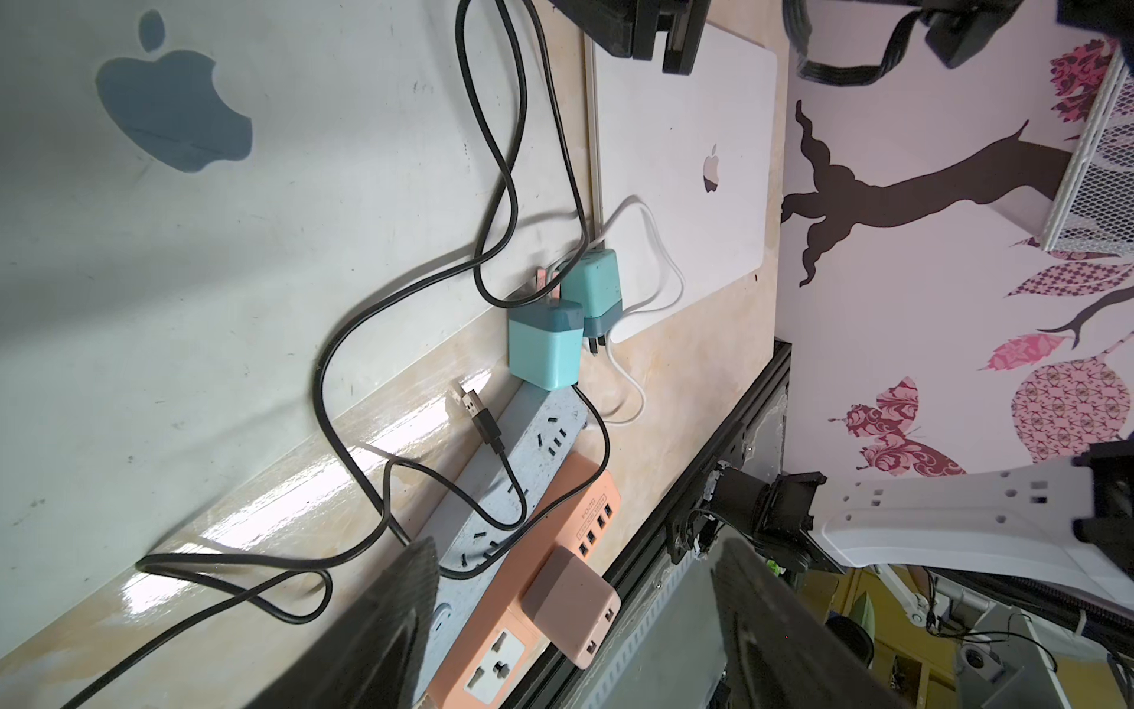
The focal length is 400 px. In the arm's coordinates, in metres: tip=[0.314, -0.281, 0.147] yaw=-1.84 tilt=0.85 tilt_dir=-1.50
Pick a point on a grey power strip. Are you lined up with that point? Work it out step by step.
Grey power strip: pixel (541, 422)
Where the gripper would land, going straight down: (363, 415)
Gap right in the image ≈ 0.089 m
Gap up in the image ≈ -0.023 m
Image right, in the arm's axes = (cos(yaw), sin(yaw)) = (cos(-1.84), sin(-1.84)) = (-0.266, -0.964)
Image up, in the arm's axes = (-sin(yaw), cos(yaw)) = (0.964, -0.266)
Move = gap right × image right + gap up × image up = 0.089 × (-0.266, -0.964) + (-0.023) × (0.964, -0.266) = (-0.046, -0.080) m
Target = tip + move = (0.314, -0.281) + (-0.046, -0.080) = (0.268, -0.361) m
Length of the move = √((-0.046)² + (-0.080)²) = 0.092 m
Lined up (within 0.02 m)? 0.092 ≥ 0.02, so no
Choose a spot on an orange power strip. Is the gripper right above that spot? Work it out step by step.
Orange power strip: pixel (494, 646)
Where the gripper would land, going straight down: (363, 415)
Gap right in the image ≈ 0.051 m
Gap up in the image ≈ -0.149 m
Image right, in the arm's axes = (cos(yaw), sin(yaw)) = (cos(-1.84), sin(-1.84)) = (-0.266, -0.964)
Image up, in the arm's axes = (-sin(yaw), cos(yaw)) = (0.964, -0.266)
Move = gap right × image right + gap up × image up = 0.051 × (-0.266, -0.964) + (-0.149) × (0.964, -0.266) = (-0.157, -0.010) m
Target = tip + move = (0.314, -0.281) + (-0.157, -0.010) = (0.157, -0.291) m
Length of the move = √((-0.157)² + (-0.010)²) = 0.157 m
Lined up (within 0.02 m)? 0.157 ≥ 0.02, so no
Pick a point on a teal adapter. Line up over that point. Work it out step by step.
Teal adapter: pixel (545, 326)
Where the gripper would land, going straight down: (363, 415)
Gap right in the image ≈ 0.087 m
Gap up in the image ≈ 0.032 m
Image right, in the arm's axes = (cos(yaw), sin(yaw)) = (cos(-1.84), sin(-1.84)) = (-0.266, -0.964)
Image up, in the arm's axes = (-sin(yaw), cos(yaw)) = (0.964, -0.266)
Move = gap right × image right + gap up × image up = 0.087 × (-0.266, -0.964) + 0.032 × (0.964, -0.266) = (0.008, -0.092) m
Target = tip + move = (0.314, -0.281) + (0.008, -0.092) = (0.322, -0.373) m
Length of the move = √(0.008² + (-0.092)²) = 0.092 m
Lined up before moving (within 0.02 m)? 0.092 ≥ 0.02, so no
